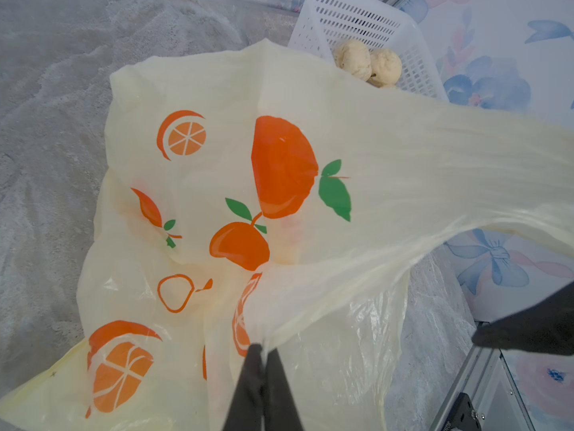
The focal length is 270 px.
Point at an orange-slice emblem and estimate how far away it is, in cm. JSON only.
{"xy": [187, 136], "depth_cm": 18.0}
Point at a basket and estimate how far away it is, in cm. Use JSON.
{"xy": [341, 15], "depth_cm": 44.0}
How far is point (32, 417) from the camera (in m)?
0.183
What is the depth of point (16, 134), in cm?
23.6
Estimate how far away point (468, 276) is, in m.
0.632
